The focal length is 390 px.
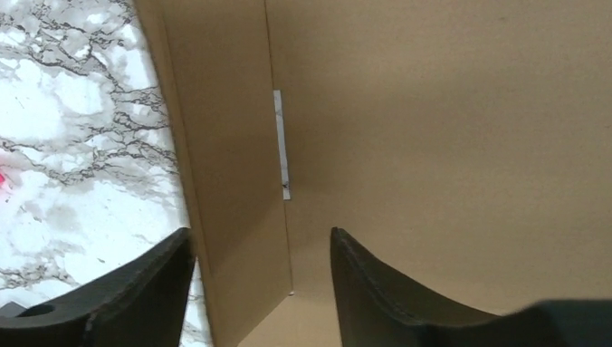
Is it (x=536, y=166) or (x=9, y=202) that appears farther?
(x=9, y=202)

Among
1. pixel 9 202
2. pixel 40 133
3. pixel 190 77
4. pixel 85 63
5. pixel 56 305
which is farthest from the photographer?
pixel 9 202

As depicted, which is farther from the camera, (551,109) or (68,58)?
(68,58)

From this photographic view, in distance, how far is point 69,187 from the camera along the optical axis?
0.24m

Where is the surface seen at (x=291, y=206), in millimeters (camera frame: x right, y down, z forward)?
(-8, 18, 216)

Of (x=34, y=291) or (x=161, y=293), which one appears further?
(x=34, y=291)

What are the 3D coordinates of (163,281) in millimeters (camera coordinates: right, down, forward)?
(-39, 29, 103)

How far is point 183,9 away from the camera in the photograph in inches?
5.54

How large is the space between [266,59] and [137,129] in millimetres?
89

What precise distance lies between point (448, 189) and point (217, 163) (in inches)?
4.38

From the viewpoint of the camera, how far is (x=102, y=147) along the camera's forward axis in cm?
22.8

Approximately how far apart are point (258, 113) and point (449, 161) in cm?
9.3

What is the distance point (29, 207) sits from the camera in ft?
0.85

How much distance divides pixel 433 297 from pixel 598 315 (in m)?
0.05

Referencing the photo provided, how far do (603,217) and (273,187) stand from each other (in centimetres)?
15.4

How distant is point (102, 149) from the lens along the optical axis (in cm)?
22.9

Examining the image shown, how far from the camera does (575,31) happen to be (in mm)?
162

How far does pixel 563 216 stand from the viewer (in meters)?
0.19

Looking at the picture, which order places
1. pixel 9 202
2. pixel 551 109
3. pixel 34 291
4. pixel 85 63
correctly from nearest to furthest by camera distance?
pixel 551 109
pixel 85 63
pixel 9 202
pixel 34 291

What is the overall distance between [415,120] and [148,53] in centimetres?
14.0

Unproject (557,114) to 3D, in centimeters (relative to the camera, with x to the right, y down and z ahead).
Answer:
(10.7, -2.5, 17.4)

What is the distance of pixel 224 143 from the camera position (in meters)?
0.17

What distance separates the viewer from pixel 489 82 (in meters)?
0.17
